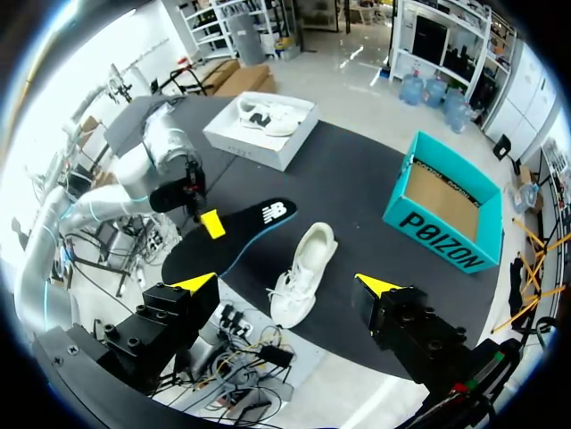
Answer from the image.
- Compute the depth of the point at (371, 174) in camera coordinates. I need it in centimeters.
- I'd estimate 59.0 cm.
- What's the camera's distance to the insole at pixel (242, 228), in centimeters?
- Roughly 29.4 cm.
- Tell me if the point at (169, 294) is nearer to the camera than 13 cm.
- Yes.
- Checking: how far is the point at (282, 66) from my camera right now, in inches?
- 99.0 in or so.
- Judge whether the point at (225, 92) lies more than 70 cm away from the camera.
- Yes.
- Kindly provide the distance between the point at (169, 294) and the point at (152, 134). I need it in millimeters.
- The distance is about 423 mm.
